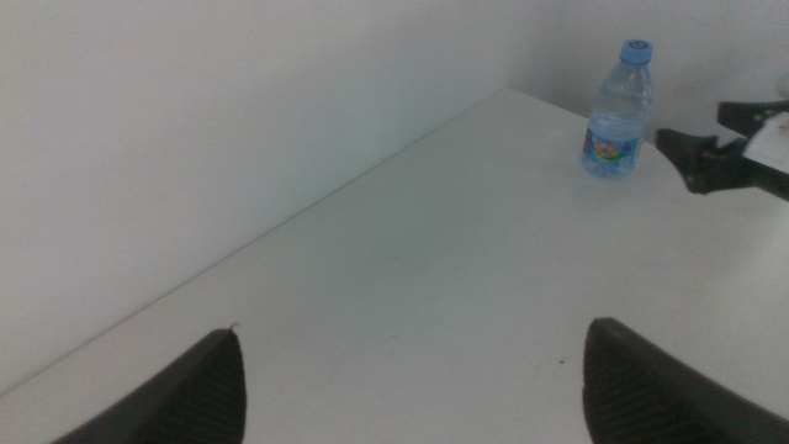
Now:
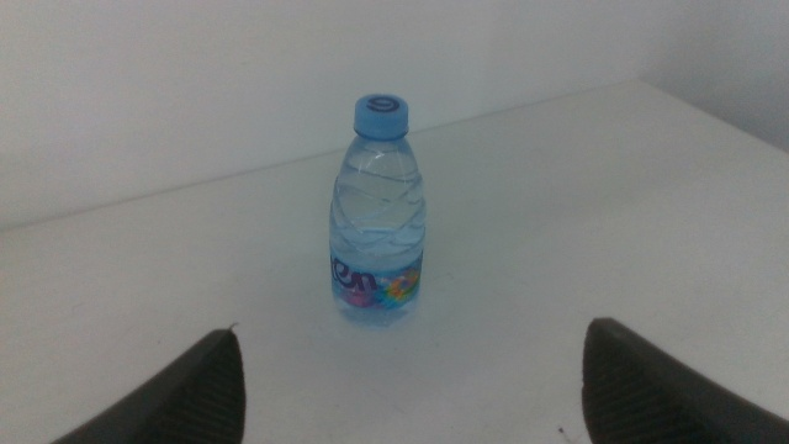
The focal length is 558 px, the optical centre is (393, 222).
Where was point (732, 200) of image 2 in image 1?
[605, 208]
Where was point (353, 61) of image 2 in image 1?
[268, 173]
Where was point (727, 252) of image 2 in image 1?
[608, 260]
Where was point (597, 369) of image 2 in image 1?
on the gripper
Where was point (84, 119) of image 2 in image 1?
[49, 305]
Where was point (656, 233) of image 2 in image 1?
[552, 257]
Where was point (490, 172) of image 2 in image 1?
[409, 230]
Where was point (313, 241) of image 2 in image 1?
[278, 344]
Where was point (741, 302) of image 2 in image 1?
[625, 306]
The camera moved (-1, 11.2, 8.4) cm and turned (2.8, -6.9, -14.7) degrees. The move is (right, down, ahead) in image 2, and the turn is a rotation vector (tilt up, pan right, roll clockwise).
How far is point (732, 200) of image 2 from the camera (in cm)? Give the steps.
Same point in image 1: (605, 208)
Lens distortion: small
With the camera's turn undone = (605, 208) rotated by (-2.8, 6.9, 14.7) degrees = (679, 301)
Parallax in y = 301 - 200 = 101 px
Pixels from centre = 301 - 222 = 79 px
Depth = (focal length * move down - pixels from centre * move ahead) / parallax = (558 * 11.2 - 79 * 8.4) / 101 = (6249.6 - 663.6) / 101 = 5586 / 101 = 55.3 cm
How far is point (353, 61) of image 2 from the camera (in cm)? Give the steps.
Same point in image 1: (268, 173)
Lens distortion: small
With the camera's turn undone = (268, 173) rotated by (-2.8, 6.9, 14.7) degrees = (349, 180)
Parallax in y = 180 - 61 = 119 px
Pixels from centre = 180 - 222 = -42 px
Depth = (focal length * move down - pixels from centre * move ahead) / parallax = (558 * 11.2 - (-42) * 8.4) / 119 = (6249.6 - (-352.8)) / 119 = 6602.4 / 119 = 55.5 cm
